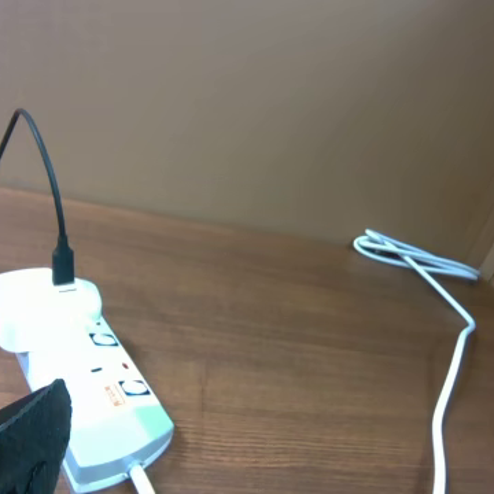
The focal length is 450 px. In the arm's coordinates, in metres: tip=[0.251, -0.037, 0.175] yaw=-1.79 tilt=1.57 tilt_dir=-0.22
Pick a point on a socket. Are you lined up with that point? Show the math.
Socket: pixel (78, 384)
Where the gripper would land if lowered vertically: below the image
Offset right in the image ≈ -0.094 m
Offset up in the image ≈ 0.153 m
Image right, in the arm's axes = (cos(yaw), sin(yaw)) = (cos(-1.79), sin(-1.79)) = (-0.217, -0.976)
Image up, in the arm's axes = (-sin(yaw), cos(yaw)) = (0.976, -0.217)
Move = offset right * image right + offset up * image up = -0.094 * (-0.217, -0.976) + 0.153 * (0.976, -0.217) = (0.170, 0.059) m
New position = tip + move = (0.251, -0.037) + (0.170, 0.059) = (0.421, 0.022) m
Length of the move = sqrt(0.170^2 + 0.059^2) = 0.180 m
Lined up (within 0.02 m)? 0.180 >= 0.02, so no
